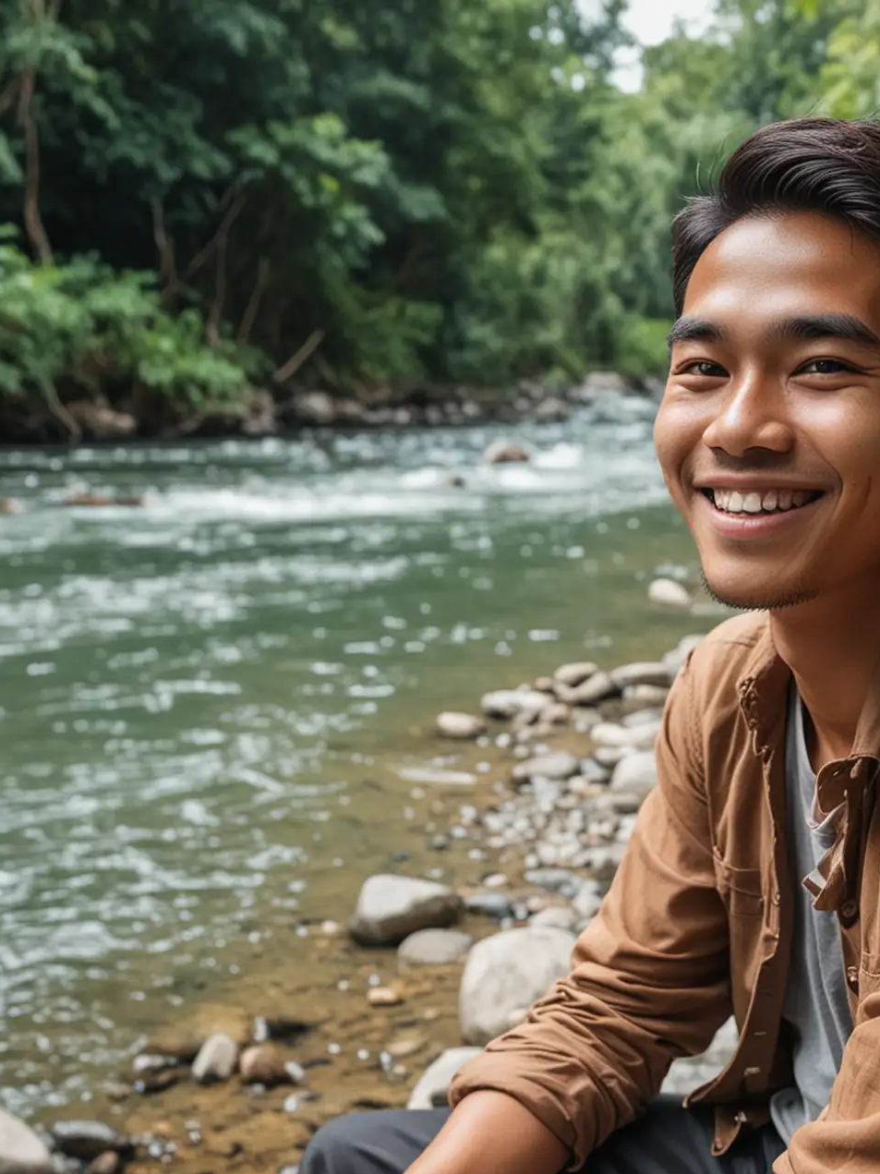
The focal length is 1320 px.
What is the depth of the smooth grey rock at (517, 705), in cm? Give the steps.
Endpoints: (480, 703), (553, 703)
Physical span ≈ 28.4 cm
Apparent span = 553 − 480 = 73 px
Depth = focal length × physical span ÷ apparent span = 1320 × 28.4 ÷ 73 = 513.5 cm
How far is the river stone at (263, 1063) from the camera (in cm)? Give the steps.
Endpoints: (238, 1063), (285, 1063)
Physical span ≈ 9.5 cm
Apparent span = 285 − 238 = 47 px
Depth = focal length × physical span ÷ apparent span = 1320 × 9.5 ÷ 47 = 266.8 cm
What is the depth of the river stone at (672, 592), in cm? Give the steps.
Endpoints: (647, 588), (691, 597)
Physical span ≈ 24.9 cm
Apparent span = √((691 − 647)² + (597 − 588)²) = 45 px
Depth = focal length × physical span ÷ apparent span = 1320 × 24.9 ÷ 45 = 730.4 cm
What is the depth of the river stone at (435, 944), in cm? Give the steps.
Endpoints: (398, 947), (471, 945)
Physical span ≈ 17.7 cm
Apparent span = √((471 − 398)² + (947 − 945)²) = 73 px
Depth = focal length × physical span ÷ apparent span = 1320 × 17.7 ÷ 73 = 320.1 cm
